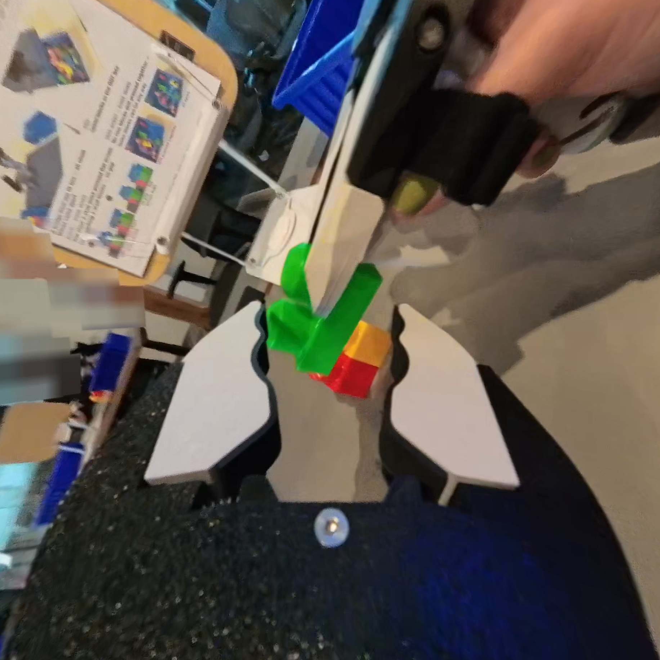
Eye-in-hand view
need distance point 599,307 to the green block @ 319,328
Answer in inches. Approximately 6.1 inches.
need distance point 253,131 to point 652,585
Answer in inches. Approximately 122.4 inches.
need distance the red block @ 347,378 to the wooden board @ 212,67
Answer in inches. Approximately 17.3 inches.
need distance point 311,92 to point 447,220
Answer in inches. Approximately 15.3 inches.
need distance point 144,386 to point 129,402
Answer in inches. Approximately 4.6 inches.
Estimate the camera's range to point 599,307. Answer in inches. Depth: 6.3 inches.
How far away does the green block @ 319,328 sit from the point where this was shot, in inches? 5.4 inches, roughly.
